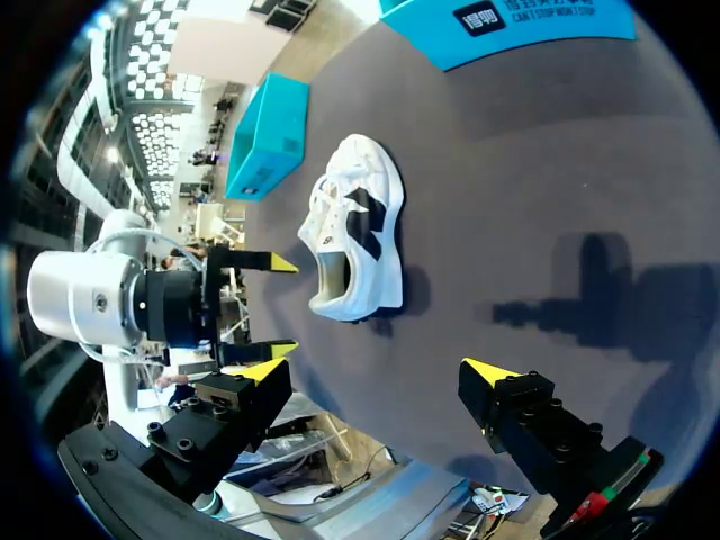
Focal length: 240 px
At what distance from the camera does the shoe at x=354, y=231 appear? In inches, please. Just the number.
11.2
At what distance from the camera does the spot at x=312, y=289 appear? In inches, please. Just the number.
20.5
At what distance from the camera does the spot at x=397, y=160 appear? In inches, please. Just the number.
13.1
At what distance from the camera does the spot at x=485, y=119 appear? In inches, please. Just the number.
9.0
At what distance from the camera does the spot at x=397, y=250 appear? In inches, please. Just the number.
13.5
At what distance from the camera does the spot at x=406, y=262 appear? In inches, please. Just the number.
13.2
